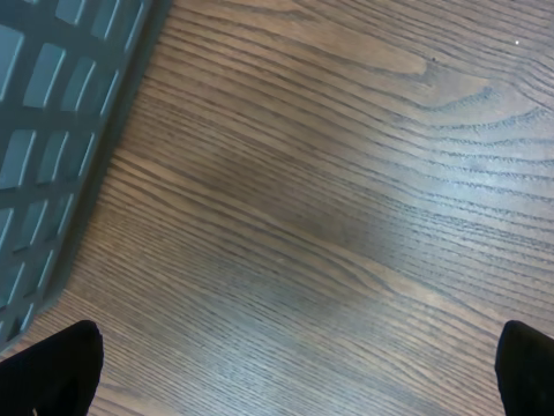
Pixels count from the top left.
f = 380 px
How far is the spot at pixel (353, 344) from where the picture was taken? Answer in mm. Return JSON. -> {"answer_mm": 244}
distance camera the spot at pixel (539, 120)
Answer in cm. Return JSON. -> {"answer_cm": 20.8}
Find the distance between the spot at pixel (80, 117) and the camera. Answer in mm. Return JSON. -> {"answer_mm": 202}
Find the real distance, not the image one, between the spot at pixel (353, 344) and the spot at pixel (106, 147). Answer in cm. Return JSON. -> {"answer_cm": 20.7}
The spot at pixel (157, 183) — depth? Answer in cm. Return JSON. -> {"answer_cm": 25.4}
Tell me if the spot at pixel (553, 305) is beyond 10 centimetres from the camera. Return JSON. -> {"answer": true}
